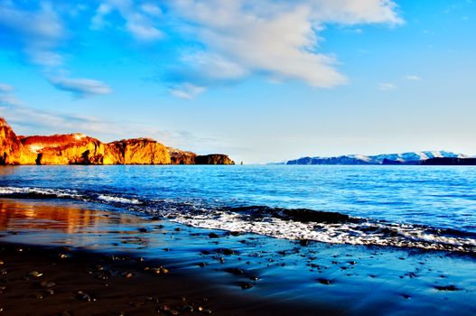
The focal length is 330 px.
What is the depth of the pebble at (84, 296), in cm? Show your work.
Edges: (75, 293), (91, 298)
Real size ≈ 27.0 cm
Size in pixels = √((91 − 75)² + (298 − 293)²) = 17 px
Distance = focal length × real size ÷ size in pixels = 330 × 27.0 ÷ 17 = 524.1 cm
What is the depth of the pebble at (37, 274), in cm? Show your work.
Edges: (29, 272), (42, 275)
Real size ≈ 28.3 cm
Size in pixels = √((42 − 29)² + (275 − 272)²) = 13 px
Distance = focal length × real size ÷ size in pixels = 330 × 28.3 ÷ 13 = 718.4 cm
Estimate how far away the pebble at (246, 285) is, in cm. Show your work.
Edges: (238, 284), (253, 286)
Real size ≈ 30.5 cm
Size in pixels = √((253 − 238)² + (286 − 284)²) = 15 px
Distance = focal length × real size ÷ size in pixels = 330 × 30.5 ÷ 15 = 671.0 cm
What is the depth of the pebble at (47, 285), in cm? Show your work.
Edges: (39, 284), (55, 284)
Real size ≈ 30.5 cm
Size in pixels = 55 − 39 = 16 px
Distance = focal length × real size ÷ size in pixels = 330 × 30.5 ÷ 16 = 629.1 cm
